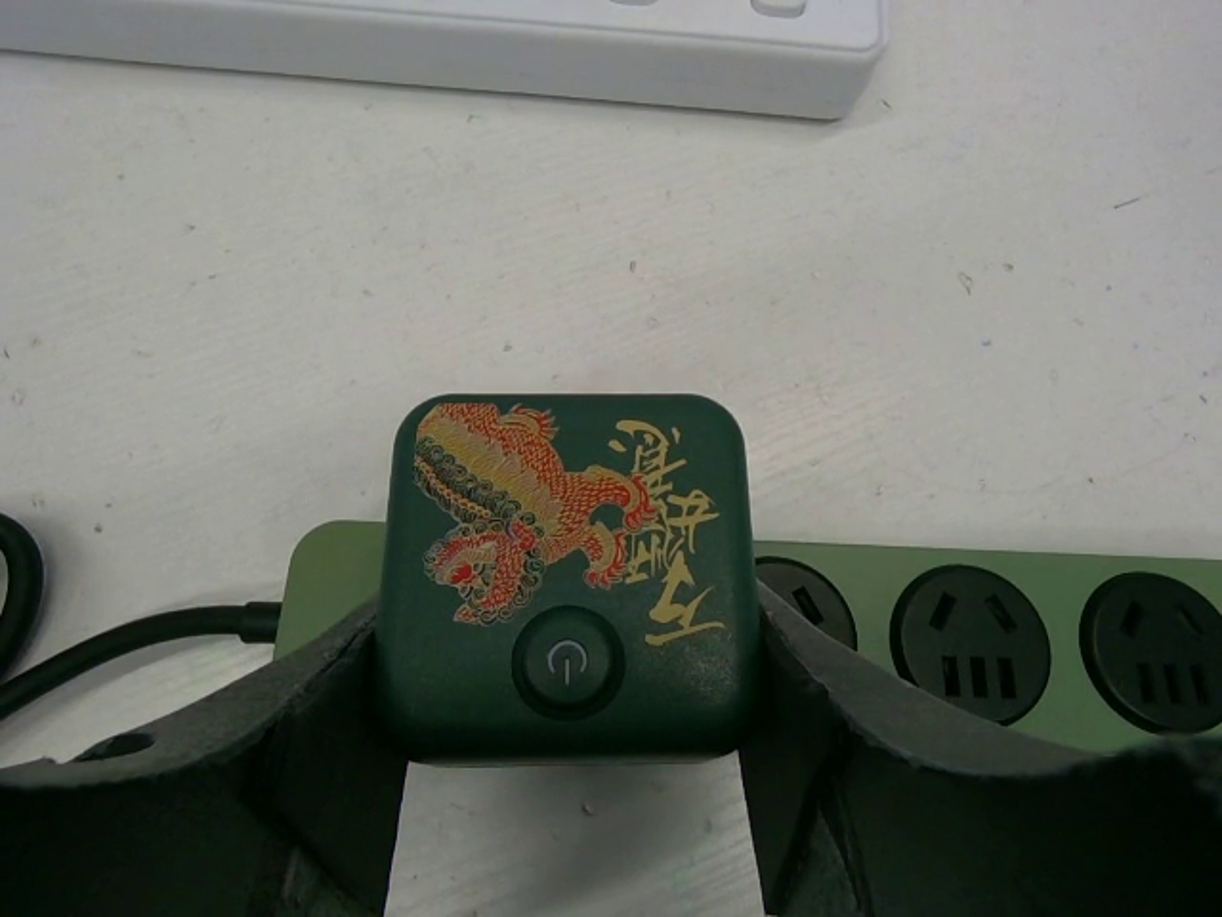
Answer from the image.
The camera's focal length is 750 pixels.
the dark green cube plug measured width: 5.5 cm.
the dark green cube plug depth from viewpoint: 10.6 cm.
